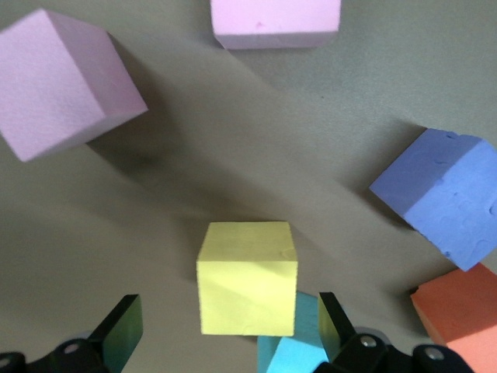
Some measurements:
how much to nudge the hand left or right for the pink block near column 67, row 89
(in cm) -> left 8.5
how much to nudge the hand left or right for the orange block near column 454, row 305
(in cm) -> right 16.4
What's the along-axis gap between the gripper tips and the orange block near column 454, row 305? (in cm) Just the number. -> 5.4
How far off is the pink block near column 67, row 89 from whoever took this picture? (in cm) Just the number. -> 15.6
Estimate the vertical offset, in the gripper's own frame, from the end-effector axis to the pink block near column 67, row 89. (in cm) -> up 11.1
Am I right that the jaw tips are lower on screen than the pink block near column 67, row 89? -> yes
